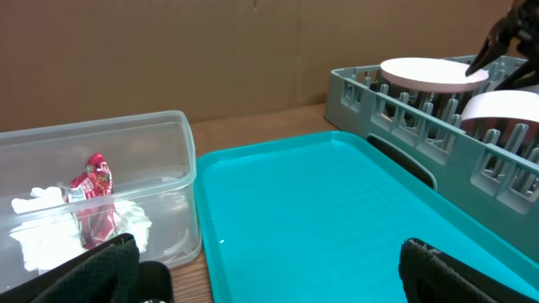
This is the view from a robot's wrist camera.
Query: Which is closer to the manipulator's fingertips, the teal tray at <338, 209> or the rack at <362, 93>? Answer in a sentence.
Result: Relative to the fingertips, the closer of the teal tray at <338, 209> and the rack at <362, 93> is the teal tray.
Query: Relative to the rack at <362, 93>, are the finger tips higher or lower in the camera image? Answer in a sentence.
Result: In the camera image, the finger tips appear lower than the rack at <362, 93>.
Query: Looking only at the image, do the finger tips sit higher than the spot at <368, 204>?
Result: No.
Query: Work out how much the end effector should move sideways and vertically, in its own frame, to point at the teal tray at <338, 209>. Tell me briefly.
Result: Move the gripper 8.8 cm right and 15.2 cm down.
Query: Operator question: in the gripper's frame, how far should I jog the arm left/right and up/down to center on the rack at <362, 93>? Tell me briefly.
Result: It's 16.3 cm right and 4.7 cm down.
